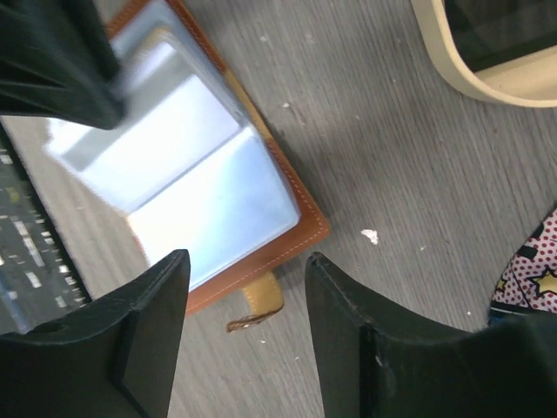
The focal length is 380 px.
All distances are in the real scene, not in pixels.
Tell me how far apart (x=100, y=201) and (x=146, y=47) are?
0.10 m

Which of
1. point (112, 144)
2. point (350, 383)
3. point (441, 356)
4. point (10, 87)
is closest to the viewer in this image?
point (441, 356)

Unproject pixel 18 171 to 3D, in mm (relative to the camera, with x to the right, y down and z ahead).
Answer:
(-173, -25, 237)

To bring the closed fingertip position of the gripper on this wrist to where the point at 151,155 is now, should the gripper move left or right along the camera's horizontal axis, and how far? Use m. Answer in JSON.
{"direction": "left", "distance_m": 0.053}

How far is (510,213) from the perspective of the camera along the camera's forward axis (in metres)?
0.19

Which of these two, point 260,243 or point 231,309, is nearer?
point 260,243

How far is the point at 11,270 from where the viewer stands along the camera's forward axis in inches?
10.19

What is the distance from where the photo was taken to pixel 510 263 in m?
0.20

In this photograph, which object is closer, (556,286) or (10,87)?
(10,87)

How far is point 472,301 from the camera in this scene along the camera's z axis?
20.7 cm

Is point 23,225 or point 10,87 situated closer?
point 10,87

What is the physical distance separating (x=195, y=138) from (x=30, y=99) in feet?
0.24

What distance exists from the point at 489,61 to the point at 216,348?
0.717 ft

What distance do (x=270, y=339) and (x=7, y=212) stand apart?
199 millimetres

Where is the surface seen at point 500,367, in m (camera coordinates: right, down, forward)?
(0.023, 0.016, 0.039)

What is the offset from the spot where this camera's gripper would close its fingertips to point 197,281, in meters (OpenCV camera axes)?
(-0.032, 0.020, 0.057)

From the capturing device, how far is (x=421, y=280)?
0.686 ft

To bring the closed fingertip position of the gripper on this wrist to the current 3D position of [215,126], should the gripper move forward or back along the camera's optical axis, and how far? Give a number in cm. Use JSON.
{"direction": "forward", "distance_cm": 3.7}

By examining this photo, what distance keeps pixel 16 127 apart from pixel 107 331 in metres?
0.22

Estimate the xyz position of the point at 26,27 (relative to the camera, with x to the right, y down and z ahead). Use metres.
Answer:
(-0.081, -0.058, 0.115)

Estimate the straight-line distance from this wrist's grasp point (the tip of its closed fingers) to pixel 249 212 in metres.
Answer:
0.05

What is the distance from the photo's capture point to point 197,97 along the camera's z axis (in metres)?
0.18

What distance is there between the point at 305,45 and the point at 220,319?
6.59 inches

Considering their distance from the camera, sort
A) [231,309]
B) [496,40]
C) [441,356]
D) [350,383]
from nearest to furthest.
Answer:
1. [441,356]
2. [350,383]
3. [496,40]
4. [231,309]

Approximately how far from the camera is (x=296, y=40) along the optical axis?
18.7 cm

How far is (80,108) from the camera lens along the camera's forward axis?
6.26 inches

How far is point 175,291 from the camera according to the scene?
0.382 feet
